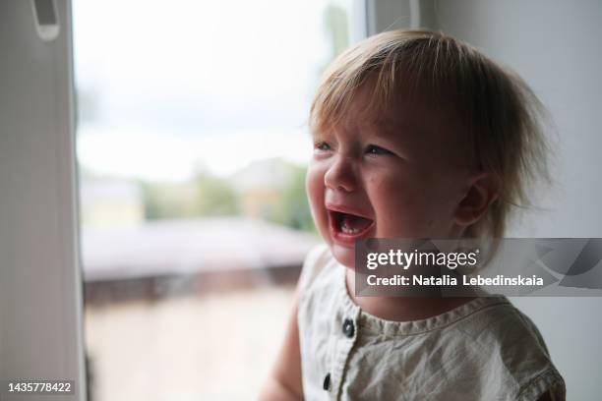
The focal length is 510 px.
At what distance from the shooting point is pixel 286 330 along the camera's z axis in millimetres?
655

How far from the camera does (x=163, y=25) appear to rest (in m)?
0.64

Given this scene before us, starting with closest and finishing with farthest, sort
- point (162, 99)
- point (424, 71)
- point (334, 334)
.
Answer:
point (424, 71)
point (334, 334)
point (162, 99)

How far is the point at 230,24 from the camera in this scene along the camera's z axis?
0.66 m

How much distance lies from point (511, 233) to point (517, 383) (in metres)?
0.15

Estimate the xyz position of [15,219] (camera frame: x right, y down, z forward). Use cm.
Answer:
(-32, 2, 57)

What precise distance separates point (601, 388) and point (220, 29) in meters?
0.58

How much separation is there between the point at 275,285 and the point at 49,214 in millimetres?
395

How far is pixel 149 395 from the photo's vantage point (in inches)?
28.0

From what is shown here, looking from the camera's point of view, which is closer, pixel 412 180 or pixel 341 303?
pixel 412 180

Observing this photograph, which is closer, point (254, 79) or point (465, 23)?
point (465, 23)

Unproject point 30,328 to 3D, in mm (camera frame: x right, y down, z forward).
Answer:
(-315, 149, 588)

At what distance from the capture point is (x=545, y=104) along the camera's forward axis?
0.49 metres

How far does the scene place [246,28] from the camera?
0.67m

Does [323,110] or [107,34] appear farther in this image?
[107,34]

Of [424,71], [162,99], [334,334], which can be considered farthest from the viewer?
[162,99]

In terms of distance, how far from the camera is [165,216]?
746mm

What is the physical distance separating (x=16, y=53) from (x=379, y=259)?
1.50ft

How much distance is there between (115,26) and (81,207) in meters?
0.23

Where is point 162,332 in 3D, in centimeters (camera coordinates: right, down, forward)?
(-22, 21, 79)

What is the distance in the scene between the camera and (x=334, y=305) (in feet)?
1.93

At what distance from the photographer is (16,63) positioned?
0.56 m

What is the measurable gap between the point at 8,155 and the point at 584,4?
23.5 inches
